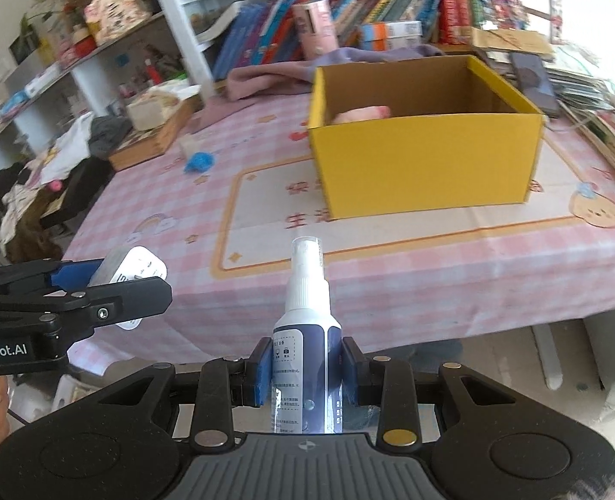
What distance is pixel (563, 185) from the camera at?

0.329 m.

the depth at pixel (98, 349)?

0.536 m.

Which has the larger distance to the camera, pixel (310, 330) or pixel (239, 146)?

Pixel (239, 146).

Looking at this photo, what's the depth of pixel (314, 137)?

0.291 m.

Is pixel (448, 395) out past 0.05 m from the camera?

Yep.

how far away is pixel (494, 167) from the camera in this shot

0.293 m.

